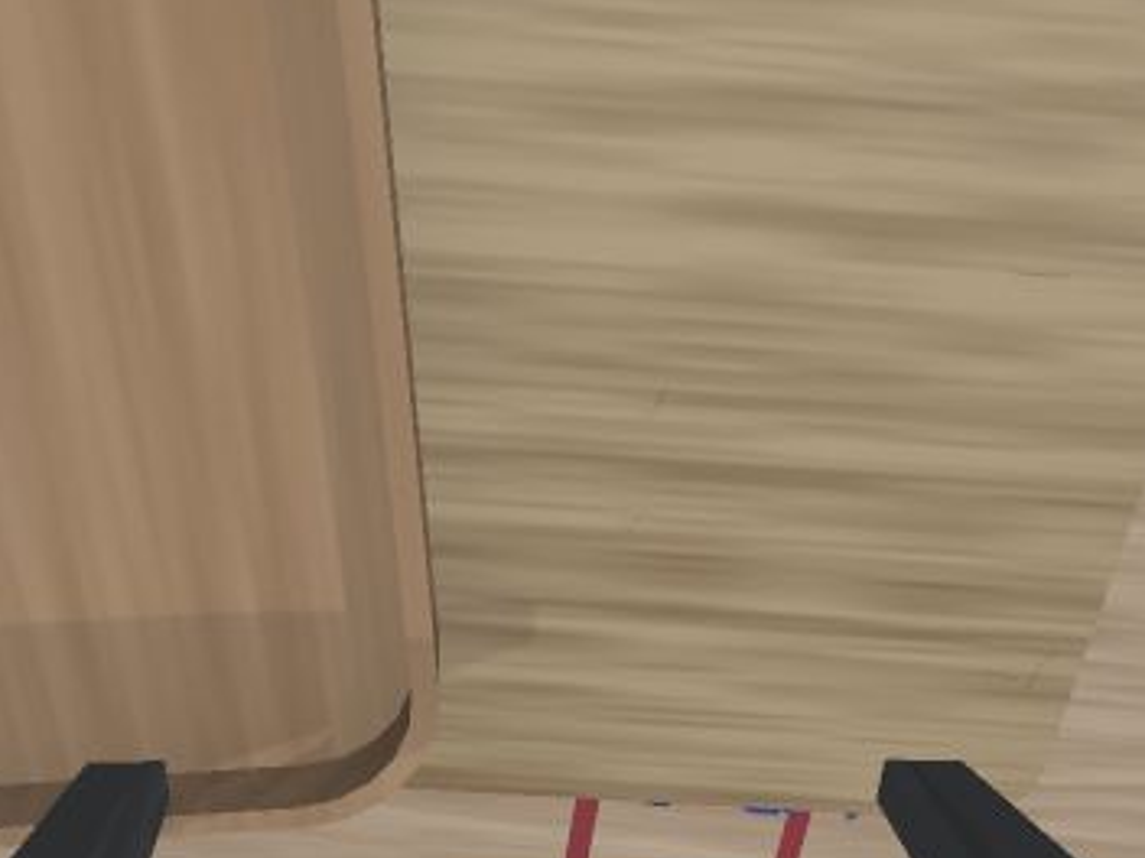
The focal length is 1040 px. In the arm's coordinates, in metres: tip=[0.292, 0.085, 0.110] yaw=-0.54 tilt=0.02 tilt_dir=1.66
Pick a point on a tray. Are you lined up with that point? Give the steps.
Tray: at (47, 359)
Where the gripper would land: (503, 580)
Offset right in the picture ≈ -0.058 m
Offset up in the picture ≈ 0.032 m
Picture right, in the arm's axes = (cos(yaw), sin(yaw)) = (cos(-0.54), sin(-0.54)) = (0.858, -0.514)
Picture up, in the arm's axes = (-sin(yaw), cos(yaw)) = (0.514, 0.858)
Move = offset right * picture right + offset up * picture up = -0.058 * (0.858, -0.514) + 0.032 * (0.514, 0.858) = (-0.033, 0.057) m
Goal = tip + move = (0.292, 0.085) + (-0.033, 0.057) = (0.259, 0.142) m
Length of the move = sqrt((-0.033)^2 + 0.057^2) = 0.066 m
Lined up (within 0.02 m)? 0.066 >= 0.02, so no
